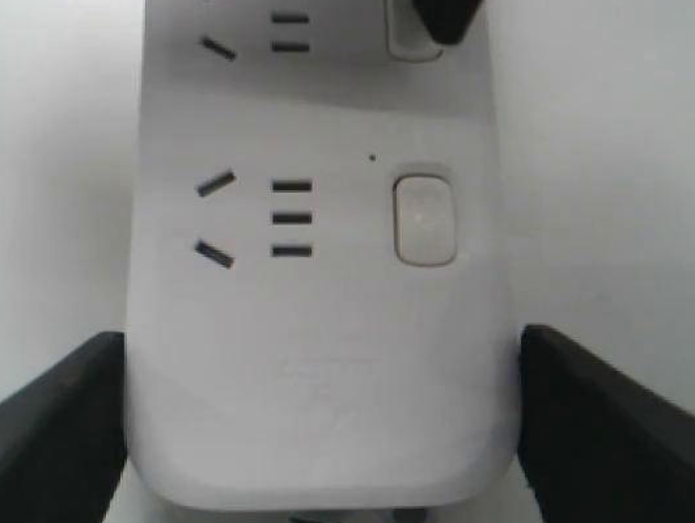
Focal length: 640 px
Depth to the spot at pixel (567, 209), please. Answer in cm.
15.3
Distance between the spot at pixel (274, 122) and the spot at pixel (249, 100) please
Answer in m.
0.006
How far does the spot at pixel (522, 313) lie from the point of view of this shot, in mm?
147
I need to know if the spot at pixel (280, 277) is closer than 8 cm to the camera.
No.
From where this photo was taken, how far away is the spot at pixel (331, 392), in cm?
10.2
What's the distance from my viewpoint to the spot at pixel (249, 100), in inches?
4.3
